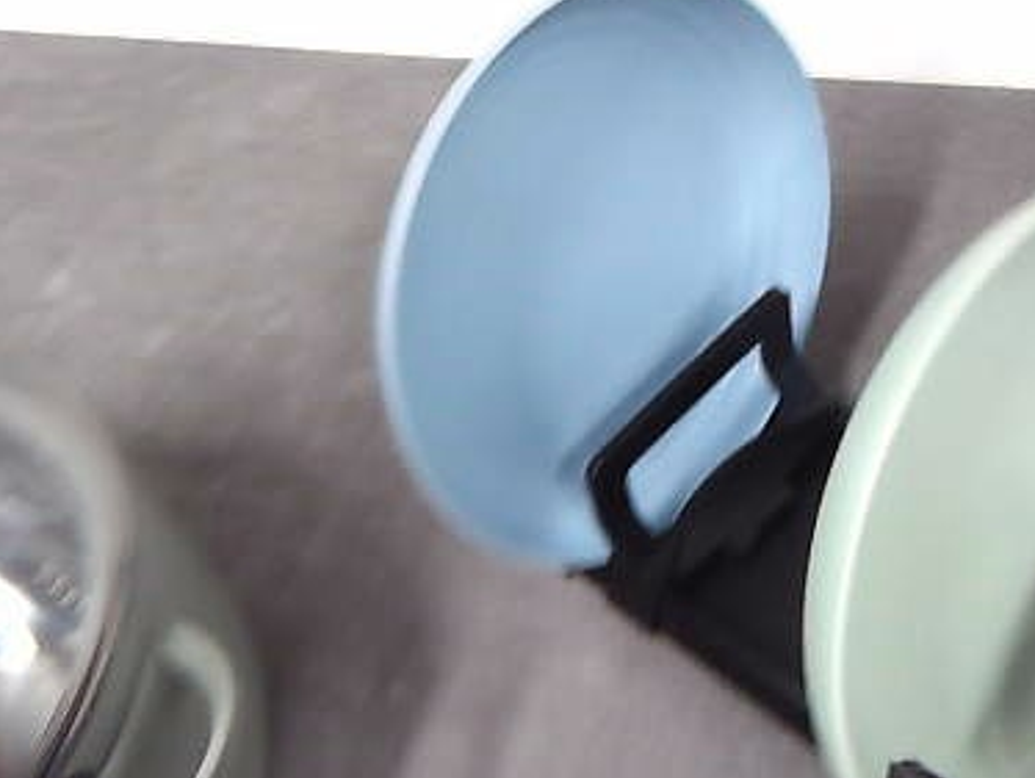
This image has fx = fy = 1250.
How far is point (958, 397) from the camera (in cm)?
32.2
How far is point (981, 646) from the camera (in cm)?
37.0
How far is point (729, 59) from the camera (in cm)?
43.1
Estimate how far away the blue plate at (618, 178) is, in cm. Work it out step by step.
Physical size ≈ 19.4 cm
Edges: (408, 459), (778, 36)
Size in pixels = √((778 - 408)² + (459 - 36)²) = 562 px
Distance from the camera = focal length · physical size / size in pixels = 1250 · 19.4 / 562 = 43.1 cm
